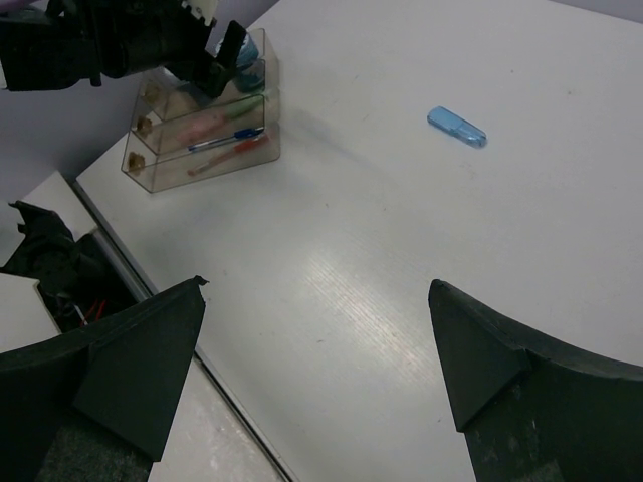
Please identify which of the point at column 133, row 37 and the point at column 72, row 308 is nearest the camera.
The point at column 133, row 37.

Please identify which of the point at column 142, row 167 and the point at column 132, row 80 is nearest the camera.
The point at column 142, row 167.

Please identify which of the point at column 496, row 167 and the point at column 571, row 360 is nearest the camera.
The point at column 571, row 360.

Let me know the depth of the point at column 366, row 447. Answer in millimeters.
About 378mm.

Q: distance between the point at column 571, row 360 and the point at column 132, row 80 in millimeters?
About 821mm.

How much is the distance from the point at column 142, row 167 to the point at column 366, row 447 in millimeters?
About 502mm.

